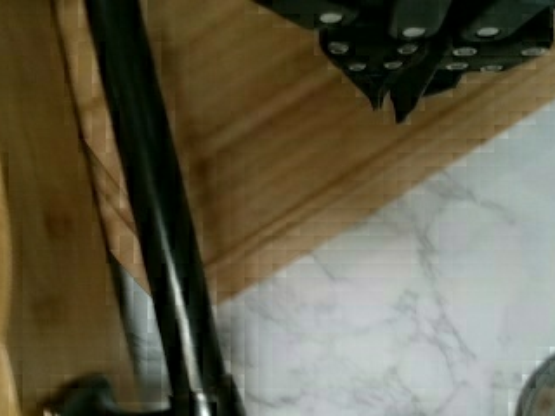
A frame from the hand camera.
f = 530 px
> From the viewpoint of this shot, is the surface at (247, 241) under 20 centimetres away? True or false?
false
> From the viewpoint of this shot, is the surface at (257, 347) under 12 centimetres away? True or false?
false
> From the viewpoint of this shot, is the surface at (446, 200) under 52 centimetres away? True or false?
true
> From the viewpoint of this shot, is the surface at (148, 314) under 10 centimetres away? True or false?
false
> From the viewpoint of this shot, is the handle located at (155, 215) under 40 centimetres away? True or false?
true
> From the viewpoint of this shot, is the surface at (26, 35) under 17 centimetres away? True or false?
false
